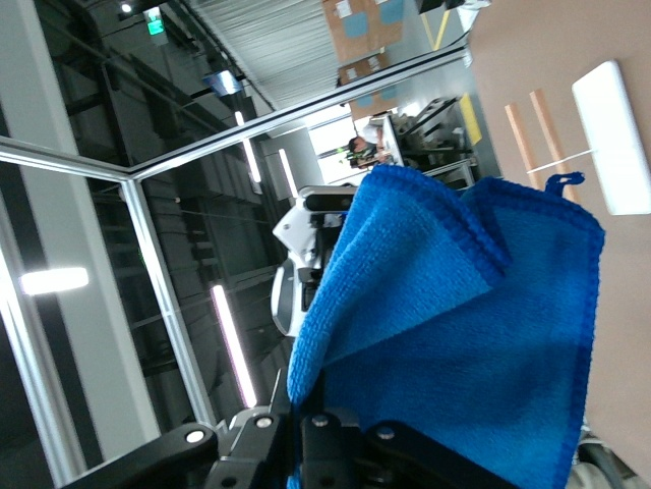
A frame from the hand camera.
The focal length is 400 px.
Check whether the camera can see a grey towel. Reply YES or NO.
NO

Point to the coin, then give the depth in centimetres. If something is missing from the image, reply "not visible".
not visible

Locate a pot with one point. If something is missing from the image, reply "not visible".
not visible

